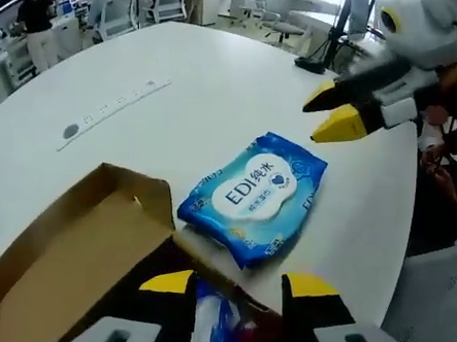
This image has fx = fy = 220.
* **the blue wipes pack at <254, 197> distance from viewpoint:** 23.9 centimetres
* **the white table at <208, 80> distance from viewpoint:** 46.8 centimetres
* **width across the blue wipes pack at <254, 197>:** 11.7 centimetres
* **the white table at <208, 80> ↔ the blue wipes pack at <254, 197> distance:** 34.4 centimetres
